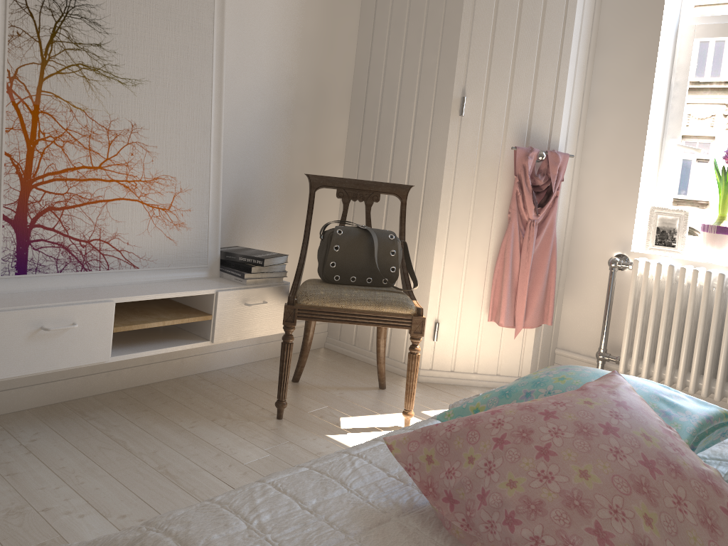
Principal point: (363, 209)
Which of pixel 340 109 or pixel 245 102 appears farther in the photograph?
pixel 340 109

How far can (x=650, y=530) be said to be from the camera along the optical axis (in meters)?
0.63

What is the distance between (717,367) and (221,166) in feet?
7.40

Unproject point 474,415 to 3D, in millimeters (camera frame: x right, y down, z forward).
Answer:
(146, 272, 828)

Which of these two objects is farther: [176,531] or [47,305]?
[47,305]

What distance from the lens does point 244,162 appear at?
107 inches

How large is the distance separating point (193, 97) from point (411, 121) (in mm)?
1034

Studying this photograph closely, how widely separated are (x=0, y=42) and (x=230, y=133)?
95cm

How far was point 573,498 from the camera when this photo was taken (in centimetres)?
65

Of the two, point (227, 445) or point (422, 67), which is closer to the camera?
point (227, 445)

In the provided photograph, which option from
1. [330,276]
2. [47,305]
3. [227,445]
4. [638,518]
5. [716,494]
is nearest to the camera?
[638,518]

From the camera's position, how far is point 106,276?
2.15 metres

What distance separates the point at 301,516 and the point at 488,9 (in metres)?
2.48

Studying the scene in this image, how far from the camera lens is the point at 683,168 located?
3020 millimetres

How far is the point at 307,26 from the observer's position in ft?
9.55

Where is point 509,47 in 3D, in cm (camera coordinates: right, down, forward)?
(65, -73, 281)

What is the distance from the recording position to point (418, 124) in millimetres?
2923

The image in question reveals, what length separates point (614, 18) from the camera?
2996mm

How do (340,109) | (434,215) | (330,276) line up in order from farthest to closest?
(340,109)
(434,215)
(330,276)

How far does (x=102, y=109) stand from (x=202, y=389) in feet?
3.74

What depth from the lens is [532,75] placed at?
283cm

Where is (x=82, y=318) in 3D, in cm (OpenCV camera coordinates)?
(-85, 33, 191)

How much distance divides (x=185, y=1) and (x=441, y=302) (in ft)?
5.46
